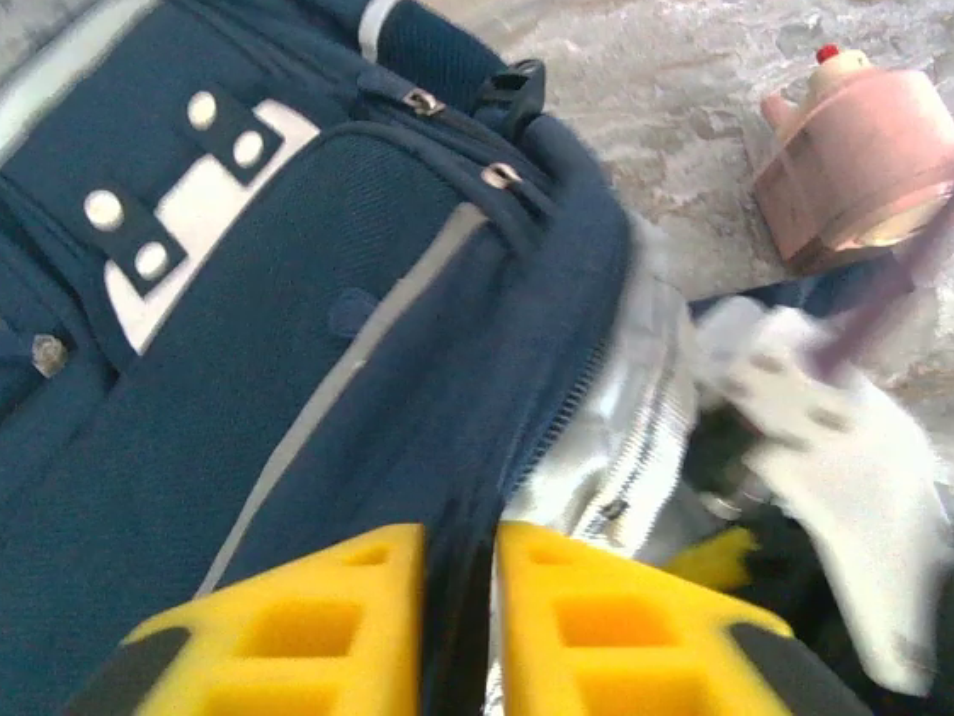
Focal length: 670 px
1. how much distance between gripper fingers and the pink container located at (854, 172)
10.7 inches.
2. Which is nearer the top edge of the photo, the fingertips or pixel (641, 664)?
The fingertips.
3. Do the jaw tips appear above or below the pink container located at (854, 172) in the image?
Below.
